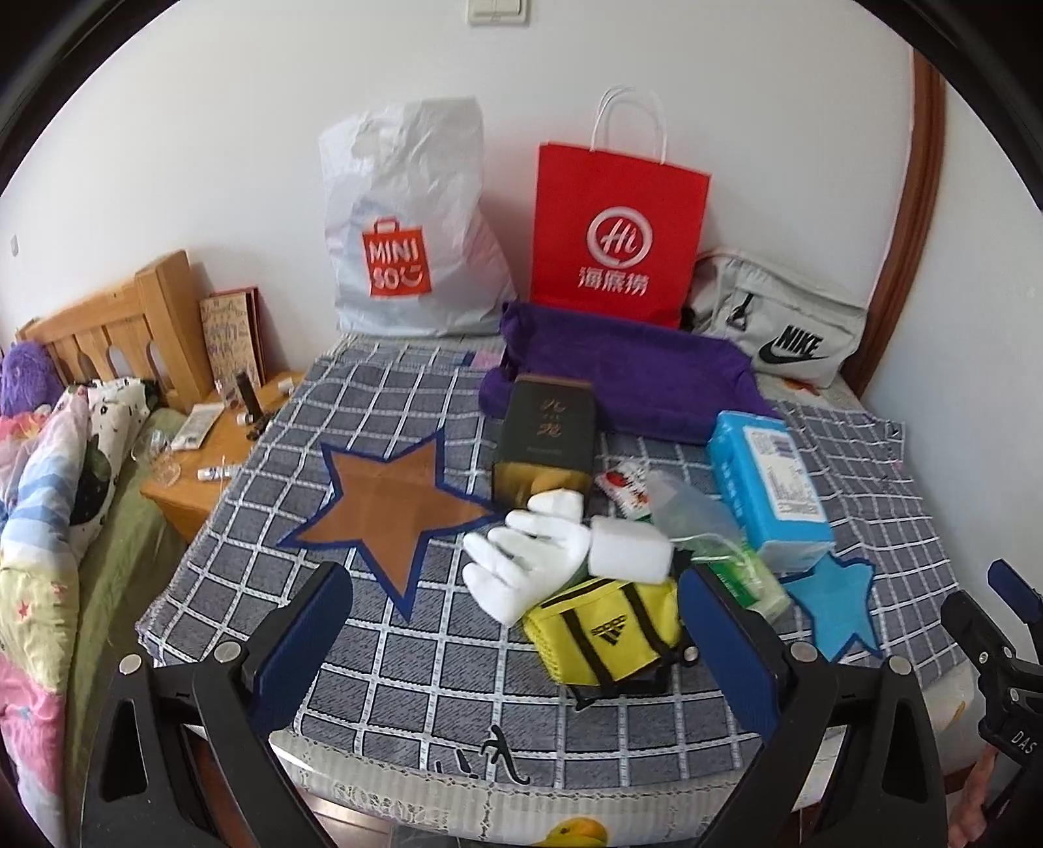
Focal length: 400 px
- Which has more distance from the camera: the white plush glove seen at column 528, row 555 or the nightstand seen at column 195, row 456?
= nightstand
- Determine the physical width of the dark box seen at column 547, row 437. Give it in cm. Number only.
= 7.8
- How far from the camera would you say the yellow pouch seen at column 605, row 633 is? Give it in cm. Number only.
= 24.8
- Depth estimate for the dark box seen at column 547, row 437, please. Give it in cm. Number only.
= 32.0
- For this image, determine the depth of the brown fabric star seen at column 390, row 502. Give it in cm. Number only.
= 33.8
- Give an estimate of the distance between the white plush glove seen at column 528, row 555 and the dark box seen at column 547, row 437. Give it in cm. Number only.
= 9.6
